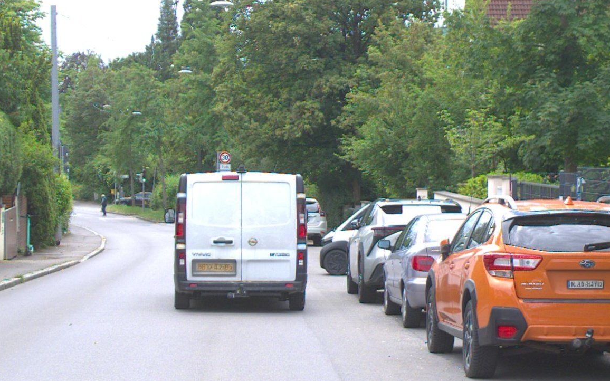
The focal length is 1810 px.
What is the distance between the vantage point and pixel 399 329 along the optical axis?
71.7 ft

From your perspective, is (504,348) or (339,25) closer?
(504,348)

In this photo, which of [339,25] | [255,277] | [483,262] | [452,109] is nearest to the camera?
[483,262]

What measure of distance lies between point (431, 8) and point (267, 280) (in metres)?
51.3

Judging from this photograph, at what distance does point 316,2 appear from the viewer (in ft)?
238

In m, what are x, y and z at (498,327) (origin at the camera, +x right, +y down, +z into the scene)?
(1.64, 1.16, 15.40)

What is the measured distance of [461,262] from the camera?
692 inches

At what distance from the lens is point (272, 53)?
76.6 meters

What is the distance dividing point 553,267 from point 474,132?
43.2 metres

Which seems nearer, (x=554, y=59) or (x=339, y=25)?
(x=554, y=59)

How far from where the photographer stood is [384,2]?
243 feet

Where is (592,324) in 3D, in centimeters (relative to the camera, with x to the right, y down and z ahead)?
(240, 111, 1512)

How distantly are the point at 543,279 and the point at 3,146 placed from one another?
24612 millimetres

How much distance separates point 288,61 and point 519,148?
2867 cm

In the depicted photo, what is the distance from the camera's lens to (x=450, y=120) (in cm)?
5762

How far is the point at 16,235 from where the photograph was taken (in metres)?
46.4

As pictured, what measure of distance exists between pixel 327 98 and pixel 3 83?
3077 centimetres

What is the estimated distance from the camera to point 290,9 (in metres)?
74.3

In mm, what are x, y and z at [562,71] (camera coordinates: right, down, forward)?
(5892, -2698, 41601)

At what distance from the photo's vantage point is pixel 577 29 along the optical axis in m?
41.0

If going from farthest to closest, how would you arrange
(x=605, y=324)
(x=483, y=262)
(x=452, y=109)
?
1. (x=452, y=109)
2. (x=483, y=262)
3. (x=605, y=324)

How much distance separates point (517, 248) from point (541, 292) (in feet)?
1.44

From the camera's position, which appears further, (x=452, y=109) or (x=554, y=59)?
(x=452, y=109)
